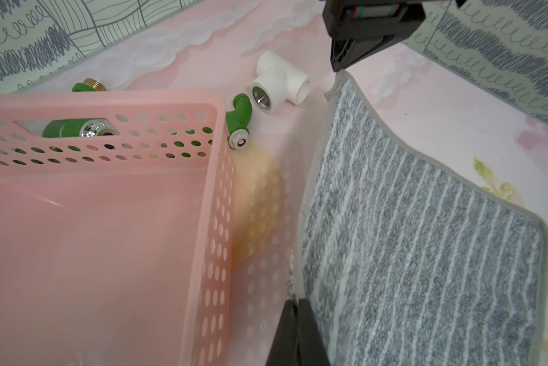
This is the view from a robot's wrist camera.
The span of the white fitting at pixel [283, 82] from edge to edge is 0.057 metres.
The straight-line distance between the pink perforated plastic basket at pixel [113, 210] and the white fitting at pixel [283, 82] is 0.207 metres.
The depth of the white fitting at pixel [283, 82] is 0.239 metres.
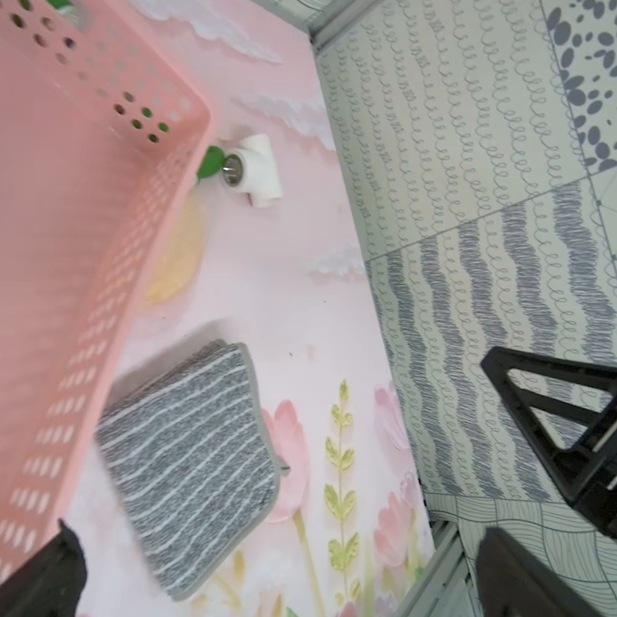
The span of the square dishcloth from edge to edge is 0.129 metres.
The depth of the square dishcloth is 0.309 metres.
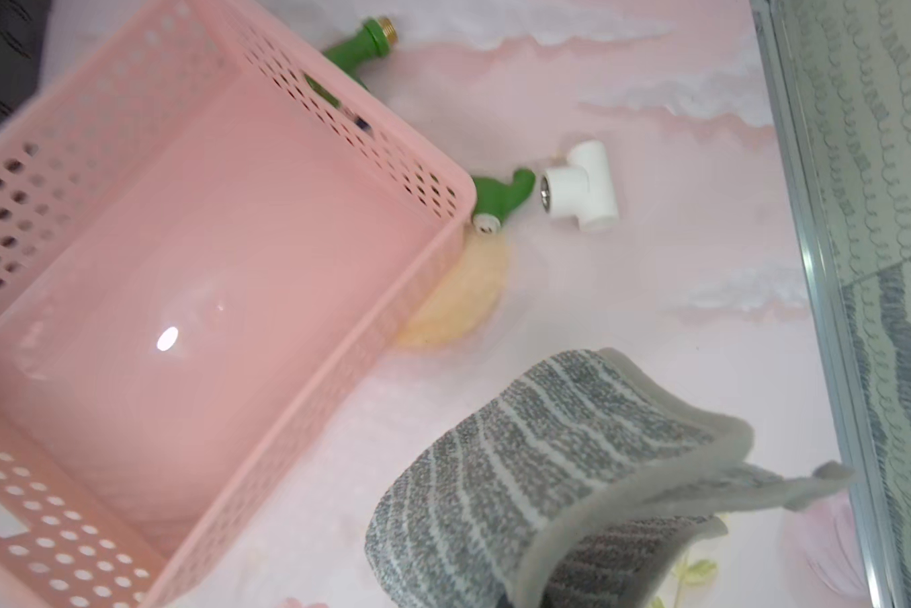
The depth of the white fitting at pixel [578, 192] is 0.378 metres.
